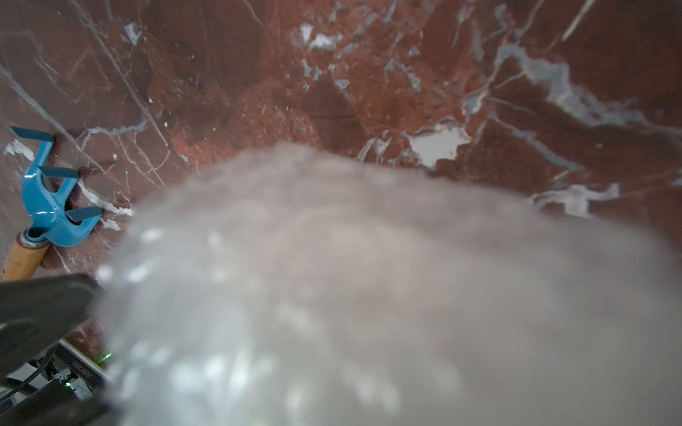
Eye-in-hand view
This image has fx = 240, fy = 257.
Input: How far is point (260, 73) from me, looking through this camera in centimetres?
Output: about 11.5 centimetres
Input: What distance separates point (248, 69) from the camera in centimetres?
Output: about 11.6 centimetres
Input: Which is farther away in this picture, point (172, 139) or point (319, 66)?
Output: point (172, 139)
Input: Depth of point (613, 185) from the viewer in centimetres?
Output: about 8.2 centimetres
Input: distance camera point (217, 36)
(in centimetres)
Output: about 11.7 centimetres
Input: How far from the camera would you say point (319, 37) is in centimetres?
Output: about 10.1 centimetres
